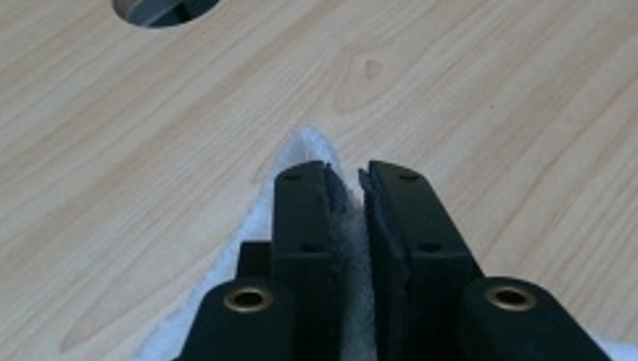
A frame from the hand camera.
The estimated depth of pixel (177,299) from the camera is 6.5 inches.
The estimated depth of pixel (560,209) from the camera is 6.8 inches.
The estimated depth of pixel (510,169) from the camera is 7.2 inches.
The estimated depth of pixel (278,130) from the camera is 7.9 inches.
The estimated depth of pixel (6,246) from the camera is 7.0 inches.
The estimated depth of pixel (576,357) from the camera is 2.5 inches.
